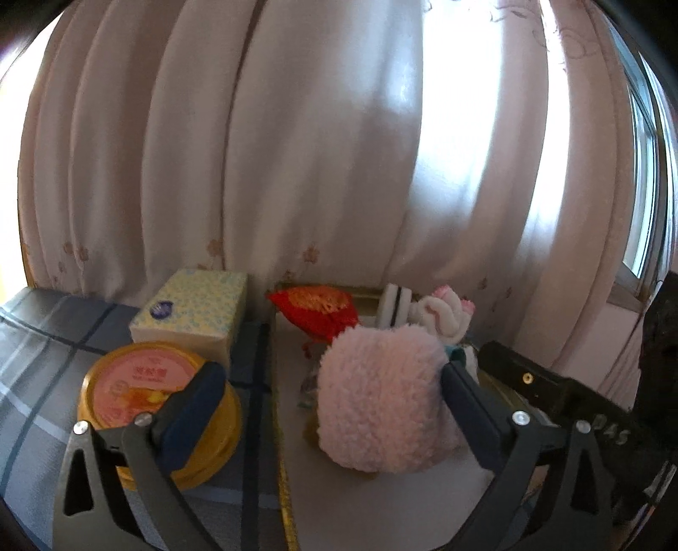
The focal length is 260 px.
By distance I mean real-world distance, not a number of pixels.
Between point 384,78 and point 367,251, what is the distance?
0.633ft

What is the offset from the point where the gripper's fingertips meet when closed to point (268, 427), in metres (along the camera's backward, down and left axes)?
(-0.044, 0.071, 0.048)

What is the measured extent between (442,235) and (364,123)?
6.26 inches

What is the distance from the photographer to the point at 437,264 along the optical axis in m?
0.311

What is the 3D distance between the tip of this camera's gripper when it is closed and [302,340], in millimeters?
103

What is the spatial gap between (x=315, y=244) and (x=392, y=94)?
0.598 ft

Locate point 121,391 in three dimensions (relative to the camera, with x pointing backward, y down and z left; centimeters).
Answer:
(-11.0, 6.2, 12.8)

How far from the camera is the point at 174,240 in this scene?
0.255 metres

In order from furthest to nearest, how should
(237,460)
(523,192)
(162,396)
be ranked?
(523,192)
(237,460)
(162,396)

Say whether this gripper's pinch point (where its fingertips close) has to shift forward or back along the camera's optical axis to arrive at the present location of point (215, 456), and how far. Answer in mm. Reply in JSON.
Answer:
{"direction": "back", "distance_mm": 21}

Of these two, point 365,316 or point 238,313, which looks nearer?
point 238,313

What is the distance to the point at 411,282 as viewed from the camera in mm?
324

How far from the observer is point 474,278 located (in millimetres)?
310

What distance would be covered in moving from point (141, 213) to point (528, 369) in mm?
364

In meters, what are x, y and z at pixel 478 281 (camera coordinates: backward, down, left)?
(-0.312, -0.011, -0.199)

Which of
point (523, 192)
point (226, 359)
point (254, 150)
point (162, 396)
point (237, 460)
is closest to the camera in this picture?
point (162, 396)

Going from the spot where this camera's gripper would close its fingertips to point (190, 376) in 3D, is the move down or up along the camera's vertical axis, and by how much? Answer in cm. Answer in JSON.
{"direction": "down", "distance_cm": 2.0}

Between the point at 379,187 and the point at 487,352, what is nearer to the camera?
the point at 487,352

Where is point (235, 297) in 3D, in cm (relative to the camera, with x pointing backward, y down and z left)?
(-24.2, 0.8, 9.4)

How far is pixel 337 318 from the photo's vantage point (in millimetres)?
200

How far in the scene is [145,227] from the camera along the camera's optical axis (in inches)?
9.21

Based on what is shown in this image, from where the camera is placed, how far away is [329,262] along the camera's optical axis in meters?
0.295

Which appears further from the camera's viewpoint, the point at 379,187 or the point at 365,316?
the point at 365,316

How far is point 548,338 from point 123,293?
55.0cm

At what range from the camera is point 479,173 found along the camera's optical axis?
0.251m

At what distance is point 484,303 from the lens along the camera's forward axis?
336 mm

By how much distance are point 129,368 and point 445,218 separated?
0.338 meters
